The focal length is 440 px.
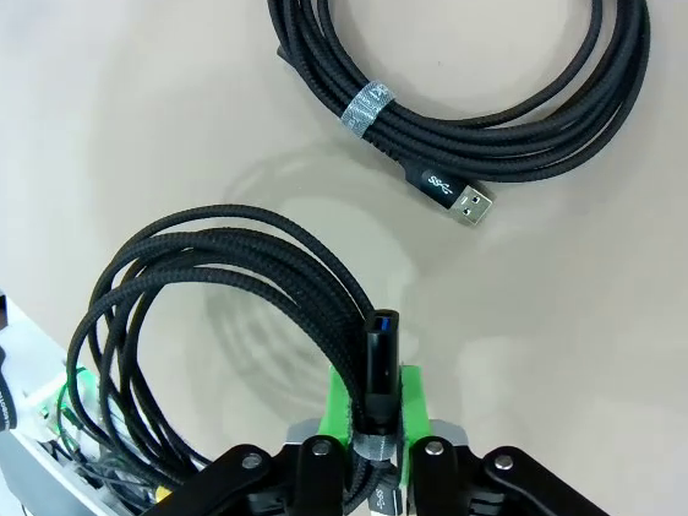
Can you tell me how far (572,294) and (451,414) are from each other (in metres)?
0.08

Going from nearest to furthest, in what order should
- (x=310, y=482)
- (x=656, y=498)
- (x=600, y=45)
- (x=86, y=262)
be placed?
(x=310, y=482)
(x=600, y=45)
(x=656, y=498)
(x=86, y=262)

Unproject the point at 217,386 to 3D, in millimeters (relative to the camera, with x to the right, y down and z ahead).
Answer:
(-73, 73, 242)

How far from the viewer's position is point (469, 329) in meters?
0.18

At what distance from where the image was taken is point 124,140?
0.729 feet

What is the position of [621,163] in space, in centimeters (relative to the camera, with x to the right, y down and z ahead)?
(10.5, -3.6, 14.3)

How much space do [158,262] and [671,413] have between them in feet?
0.73

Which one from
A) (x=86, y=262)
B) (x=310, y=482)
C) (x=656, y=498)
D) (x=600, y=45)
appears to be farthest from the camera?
(x=86, y=262)

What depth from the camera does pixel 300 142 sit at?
0.19 meters

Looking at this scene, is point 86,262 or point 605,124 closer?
point 605,124

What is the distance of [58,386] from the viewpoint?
1.632ft

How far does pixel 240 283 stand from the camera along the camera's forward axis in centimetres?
12.2

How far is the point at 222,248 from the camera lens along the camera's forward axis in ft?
0.42

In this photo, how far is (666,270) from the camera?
145mm

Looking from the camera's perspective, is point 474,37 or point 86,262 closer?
point 474,37

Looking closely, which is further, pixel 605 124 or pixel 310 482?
pixel 605 124

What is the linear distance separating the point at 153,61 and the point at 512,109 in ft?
0.58

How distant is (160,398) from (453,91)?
0.813ft

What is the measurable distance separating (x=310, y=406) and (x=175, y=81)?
0.589ft

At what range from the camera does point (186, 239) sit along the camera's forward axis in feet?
0.43

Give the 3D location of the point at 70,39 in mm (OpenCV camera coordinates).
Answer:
(-177, -140, 223)

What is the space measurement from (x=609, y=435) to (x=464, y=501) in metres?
0.14

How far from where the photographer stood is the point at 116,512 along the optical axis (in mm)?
554
